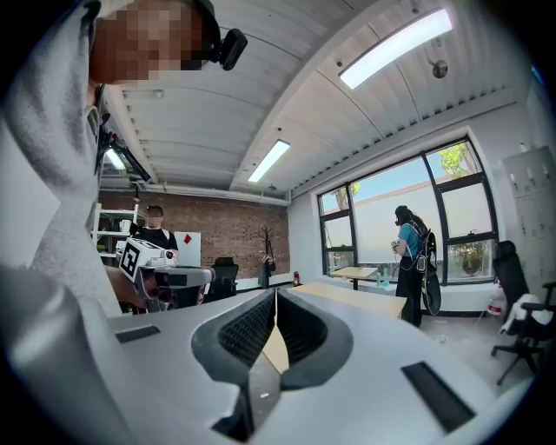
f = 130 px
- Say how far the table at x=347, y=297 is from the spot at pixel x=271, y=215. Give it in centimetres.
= 327.0
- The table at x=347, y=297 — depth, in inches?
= 37.6
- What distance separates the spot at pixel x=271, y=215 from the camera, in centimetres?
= 400.2
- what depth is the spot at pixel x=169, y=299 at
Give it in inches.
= 7.2
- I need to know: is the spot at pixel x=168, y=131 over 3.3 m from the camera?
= nope
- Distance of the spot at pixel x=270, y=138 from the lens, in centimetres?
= 189.7
